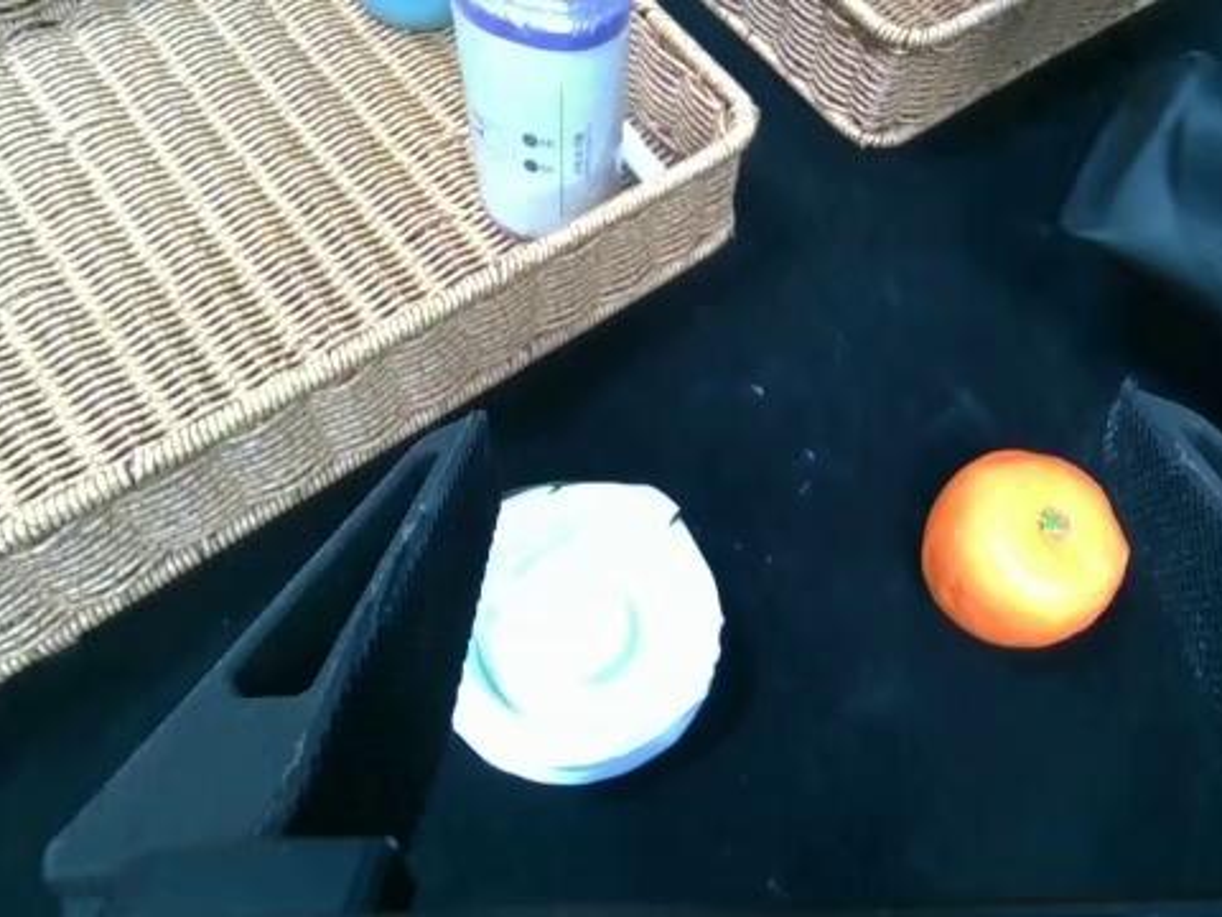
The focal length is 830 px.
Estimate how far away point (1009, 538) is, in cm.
29.7
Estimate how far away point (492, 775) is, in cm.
28.4
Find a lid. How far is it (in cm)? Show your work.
Position in the image: (589, 632)
Edge pixels: (563, 783), (632, 485)
Size in the image = √((632 - 563)² + (783 - 485)²) = 306 px
Real size ≈ 10.3 cm
Depth = focal length × real size / size in the image = 830 × 10.3 / 306 = 27.9 cm
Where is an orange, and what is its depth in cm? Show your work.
Position in the image: (1027, 546)
Edge pixels: (933, 505), (1113, 595)
Size in the image = √((1113 - 933)² + (595 - 505)²) = 201 px
Real size ≈ 7.1 cm
Depth = focal length × real size / size in the image = 830 × 7.1 / 201 = 29.3 cm
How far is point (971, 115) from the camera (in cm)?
46.8
